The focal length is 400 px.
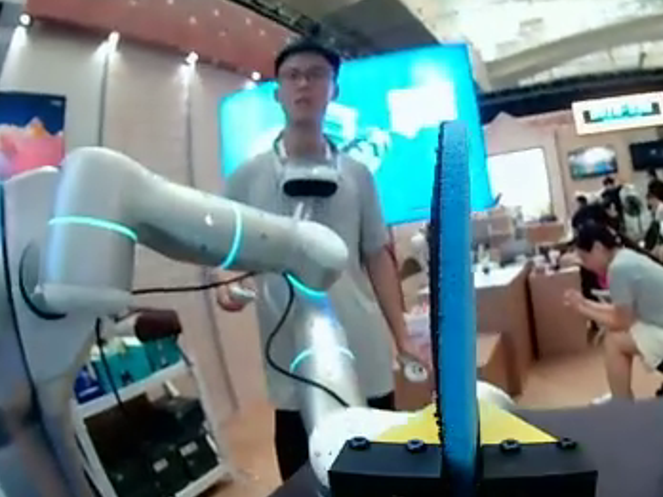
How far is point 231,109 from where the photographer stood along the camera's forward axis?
156.9 centimetres

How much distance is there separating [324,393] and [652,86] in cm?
714.9

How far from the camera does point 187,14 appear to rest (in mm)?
2892

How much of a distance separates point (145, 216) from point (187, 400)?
1.880 metres

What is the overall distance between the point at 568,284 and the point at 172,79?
3522 millimetres

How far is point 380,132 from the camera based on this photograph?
4.674 ft

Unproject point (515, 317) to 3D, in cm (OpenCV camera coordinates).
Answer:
(120.7, 46.7, 244.4)

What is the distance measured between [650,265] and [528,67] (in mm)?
5444

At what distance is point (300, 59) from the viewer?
1035 millimetres

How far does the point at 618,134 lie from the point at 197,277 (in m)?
6.229

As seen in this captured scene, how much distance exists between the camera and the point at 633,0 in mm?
3934

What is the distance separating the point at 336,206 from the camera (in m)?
1.106

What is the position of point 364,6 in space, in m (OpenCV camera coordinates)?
(0.229, -3.443, 5.044)

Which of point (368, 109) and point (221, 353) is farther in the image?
point (221, 353)

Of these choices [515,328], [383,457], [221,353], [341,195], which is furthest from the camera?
[221,353]

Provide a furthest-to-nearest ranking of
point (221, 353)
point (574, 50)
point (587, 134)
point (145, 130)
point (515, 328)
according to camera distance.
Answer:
point (587, 134), point (574, 50), point (221, 353), point (145, 130), point (515, 328)

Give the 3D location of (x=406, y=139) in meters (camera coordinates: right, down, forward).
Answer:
(0.259, -0.393, 1.400)

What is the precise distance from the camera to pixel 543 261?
2918 mm

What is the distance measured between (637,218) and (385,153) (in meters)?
4.713

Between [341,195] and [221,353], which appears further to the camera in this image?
[221,353]

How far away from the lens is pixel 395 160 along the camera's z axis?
1.420m

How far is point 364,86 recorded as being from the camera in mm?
1419

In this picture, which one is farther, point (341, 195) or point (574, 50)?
point (574, 50)
